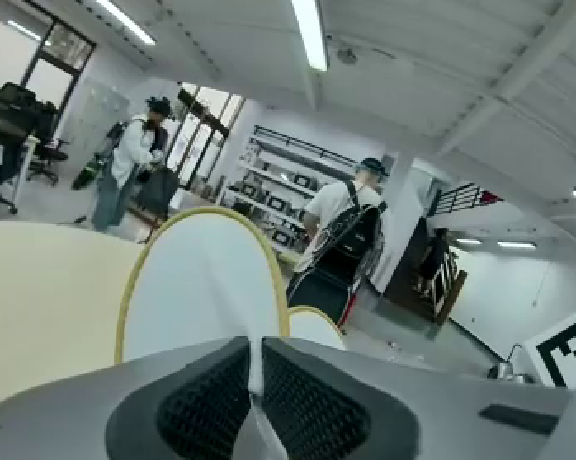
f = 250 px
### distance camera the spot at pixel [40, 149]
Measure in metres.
3.10 meters

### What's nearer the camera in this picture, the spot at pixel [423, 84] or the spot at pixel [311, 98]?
the spot at pixel [423, 84]

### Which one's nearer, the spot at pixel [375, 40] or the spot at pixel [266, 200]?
the spot at pixel [375, 40]

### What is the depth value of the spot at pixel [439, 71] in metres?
2.49 meters

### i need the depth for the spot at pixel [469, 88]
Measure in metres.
2.41 meters

